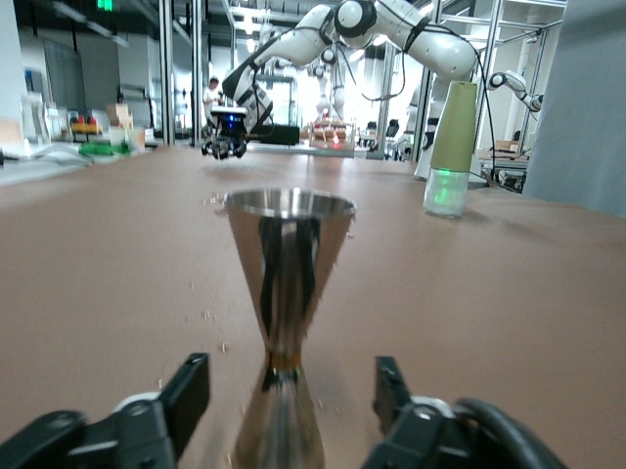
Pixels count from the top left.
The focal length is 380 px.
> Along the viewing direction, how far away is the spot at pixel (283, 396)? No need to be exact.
approximately 0.16 m
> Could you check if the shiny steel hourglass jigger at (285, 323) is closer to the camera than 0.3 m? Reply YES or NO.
YES
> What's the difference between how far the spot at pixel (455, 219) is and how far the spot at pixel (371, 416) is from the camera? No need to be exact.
approximately 0.48 m
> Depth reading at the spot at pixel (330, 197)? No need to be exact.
approximately 0.14 m
